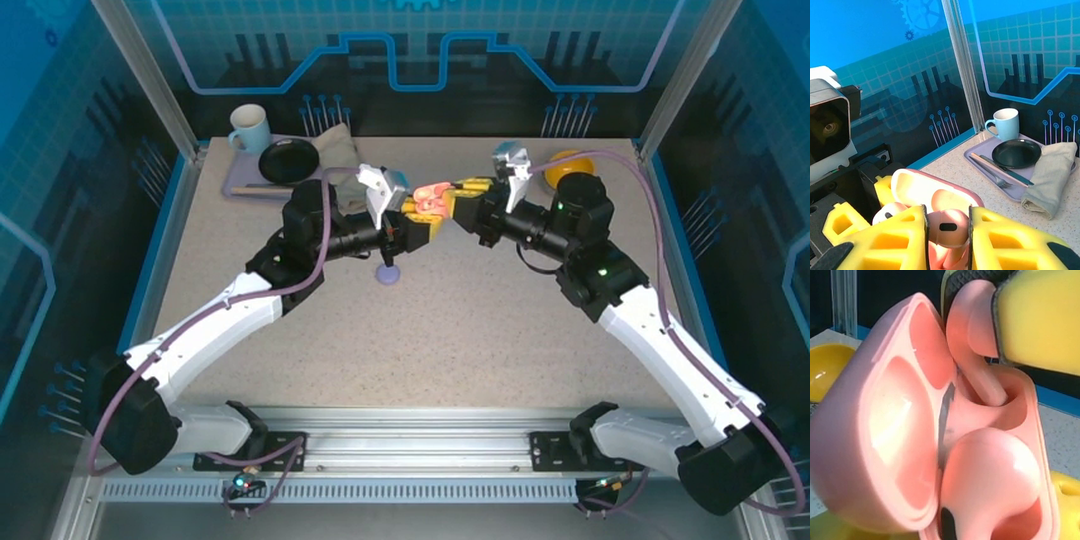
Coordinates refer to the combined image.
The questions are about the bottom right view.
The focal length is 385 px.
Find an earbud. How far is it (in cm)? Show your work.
Position in the image: (970, 320)
Edge pixels: (967, 283), (980, 397)
Size in the image = √((980 − 967)² + (397 − 283)²) = 115 px
Physical size ≈ 2.7 cm
Distance from the camera = focal length × physical size / size in the image = 385 × 2.7 / 115 = 9.0 cm
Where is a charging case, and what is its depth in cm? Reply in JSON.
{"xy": [868, 458], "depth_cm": 4.2}
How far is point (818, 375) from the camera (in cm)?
58.8
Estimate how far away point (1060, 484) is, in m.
0.08
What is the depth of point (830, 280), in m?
0.79
